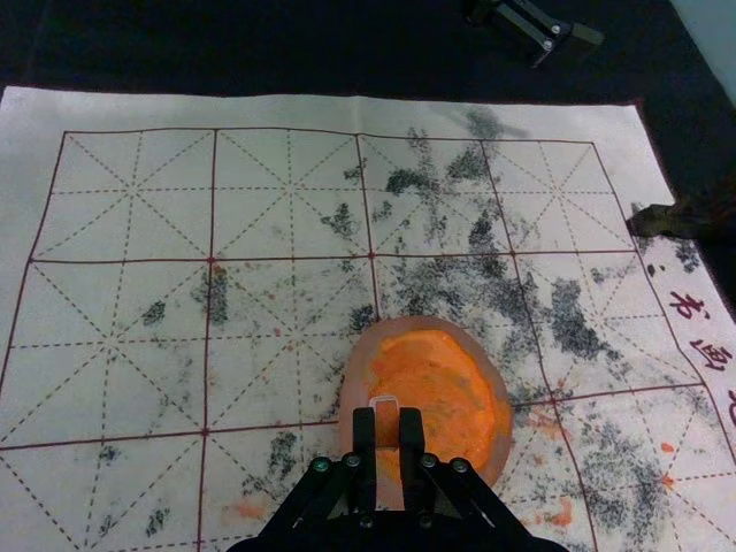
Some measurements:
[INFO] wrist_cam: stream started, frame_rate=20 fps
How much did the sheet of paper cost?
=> Can't tell from the photo
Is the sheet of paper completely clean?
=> No, it has dark and orange smudges on it.
What distance is the spot at (x=476, y=361) from the camera at? No need to be exact.
=> Approx. 25 centimetres.
Tell me how far into the scene the spot at (x=447, y=344) sits, measured from the camera. No need to be exact.
=> Approx. 26 centimetres.
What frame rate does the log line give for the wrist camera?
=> 20 fps
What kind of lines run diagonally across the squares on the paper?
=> Dashed lines
